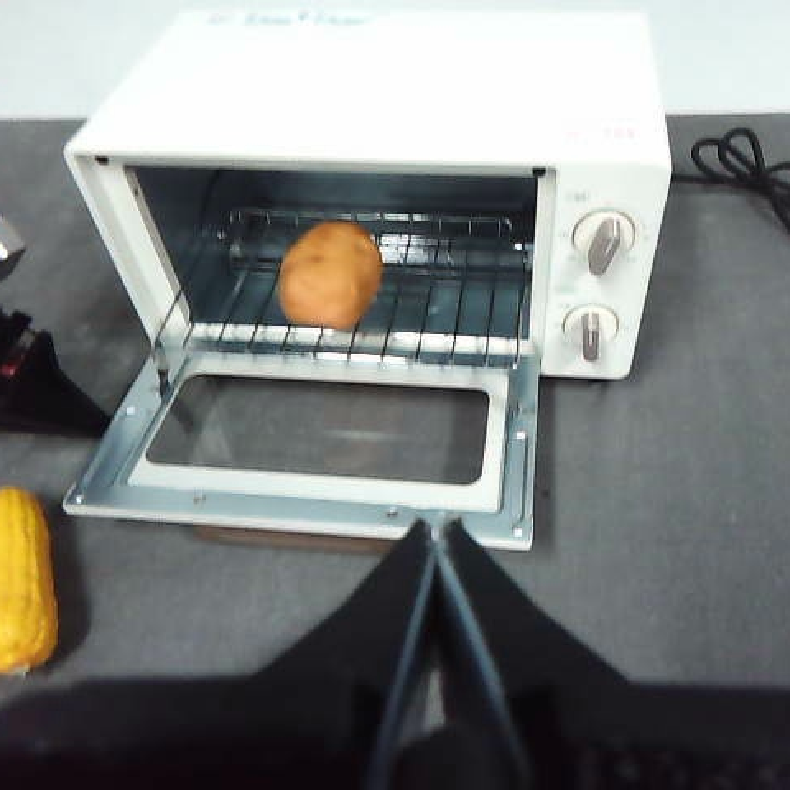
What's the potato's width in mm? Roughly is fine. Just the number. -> 67
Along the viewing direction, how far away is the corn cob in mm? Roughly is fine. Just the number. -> 428
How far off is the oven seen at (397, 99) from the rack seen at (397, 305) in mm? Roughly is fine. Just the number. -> 175
